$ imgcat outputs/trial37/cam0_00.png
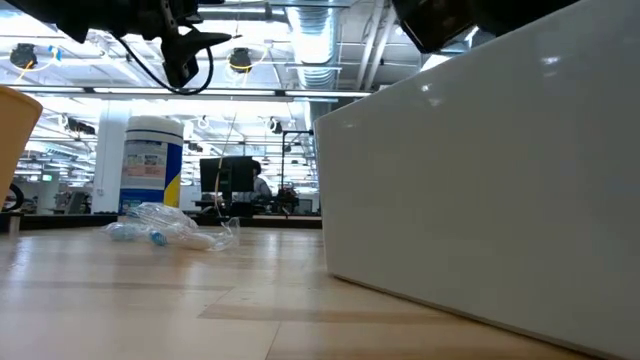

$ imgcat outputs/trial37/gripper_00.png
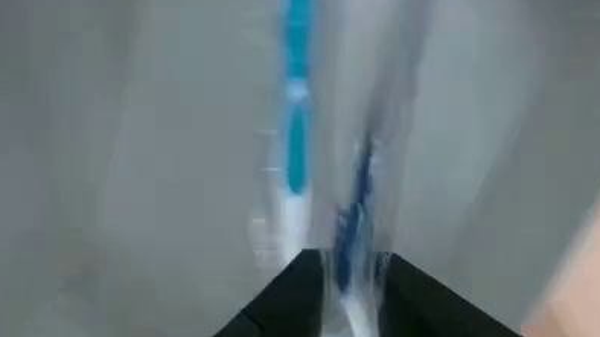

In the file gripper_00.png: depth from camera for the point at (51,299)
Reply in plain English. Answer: Its depth is about 19.9 cm.
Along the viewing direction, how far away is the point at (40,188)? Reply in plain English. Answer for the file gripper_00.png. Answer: Roughly 17.1 cm from the viewpoint.
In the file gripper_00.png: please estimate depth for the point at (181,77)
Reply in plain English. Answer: Somewhere near 16.5 cm.
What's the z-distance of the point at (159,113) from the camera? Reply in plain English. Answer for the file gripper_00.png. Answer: Maybe 17.0 cm.
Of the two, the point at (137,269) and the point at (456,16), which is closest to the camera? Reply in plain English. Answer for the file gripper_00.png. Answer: The point at (456,16), by the look of it.
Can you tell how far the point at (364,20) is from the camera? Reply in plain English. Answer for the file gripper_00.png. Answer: 15.2 cm.
